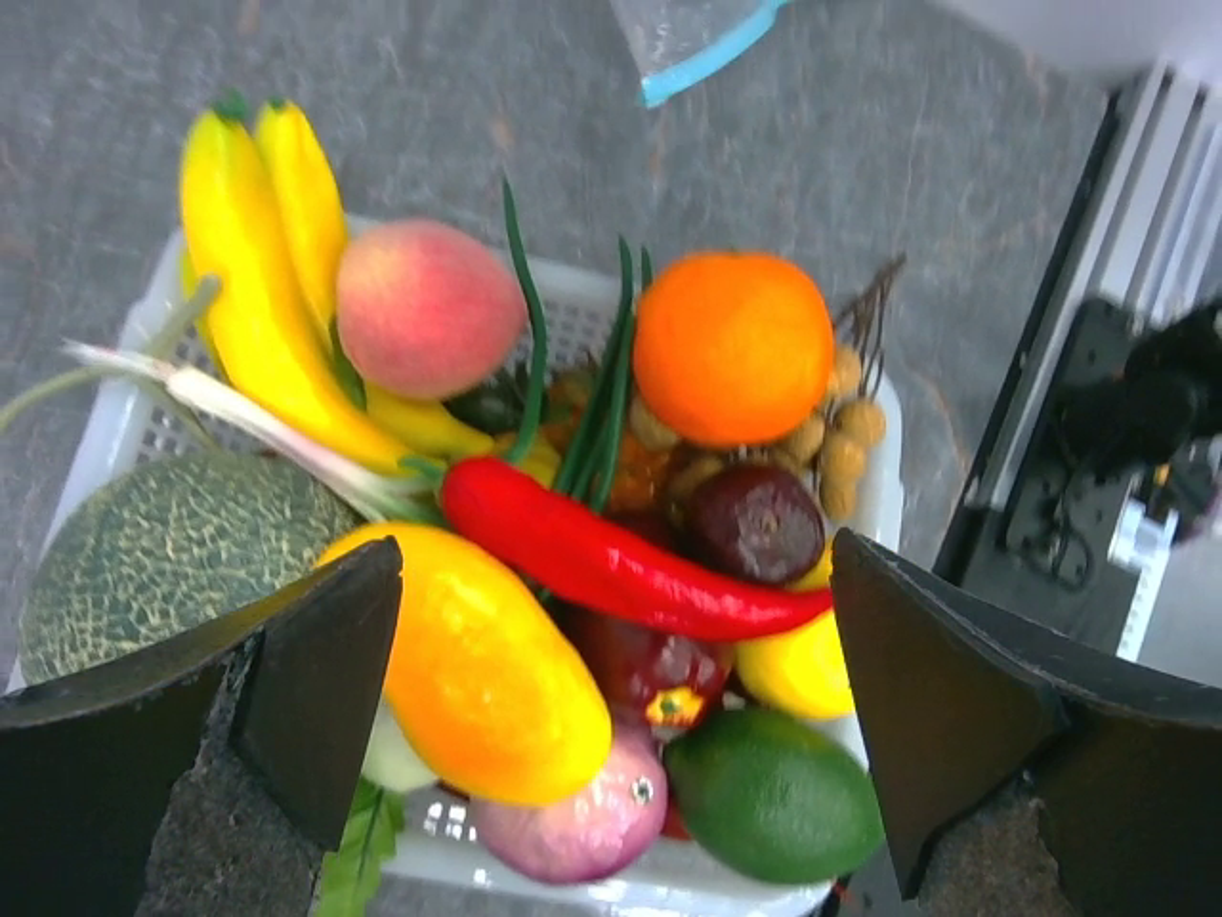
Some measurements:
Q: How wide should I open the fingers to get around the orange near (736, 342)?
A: Approximately 7.1 centimeters.
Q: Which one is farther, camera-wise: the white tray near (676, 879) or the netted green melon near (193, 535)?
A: Probably the white tray.
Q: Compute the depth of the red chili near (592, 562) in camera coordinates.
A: It's about 25.3 centimeters away.
